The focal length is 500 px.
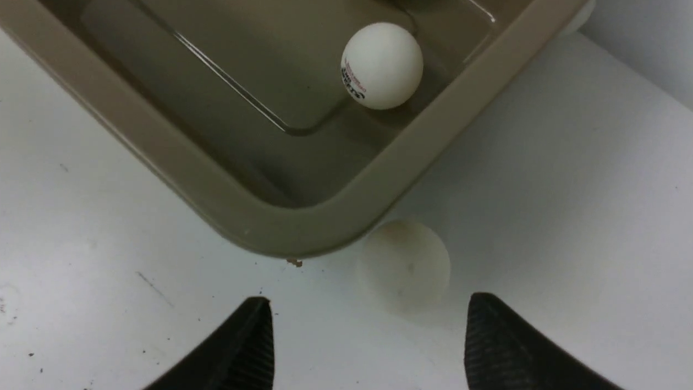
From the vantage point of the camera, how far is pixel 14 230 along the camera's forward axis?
22.9 centimetres

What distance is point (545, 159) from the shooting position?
0.262 metres

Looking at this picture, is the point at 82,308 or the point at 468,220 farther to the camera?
the point at 468,220

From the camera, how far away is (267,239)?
142mm

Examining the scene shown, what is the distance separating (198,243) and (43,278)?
0.220 feet

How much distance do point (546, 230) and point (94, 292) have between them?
214 mm

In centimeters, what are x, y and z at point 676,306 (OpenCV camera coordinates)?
(15.9, 5.4, 23.8)

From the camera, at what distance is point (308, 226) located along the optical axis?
0.470ft

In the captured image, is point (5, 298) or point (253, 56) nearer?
point (5, 298)

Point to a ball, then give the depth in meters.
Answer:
[404, 265], 0.200 meters

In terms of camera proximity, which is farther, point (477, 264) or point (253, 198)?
point (477, 264)

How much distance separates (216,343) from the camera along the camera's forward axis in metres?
0.093

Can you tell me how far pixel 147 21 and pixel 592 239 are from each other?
0.258 metres

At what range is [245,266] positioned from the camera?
9.08 inches

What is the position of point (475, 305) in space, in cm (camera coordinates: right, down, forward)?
(2.8, 2.4, 10.8)

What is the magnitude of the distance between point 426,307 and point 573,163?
0.113 metres

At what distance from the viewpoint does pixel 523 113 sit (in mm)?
271

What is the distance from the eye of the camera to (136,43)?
0.876 feet
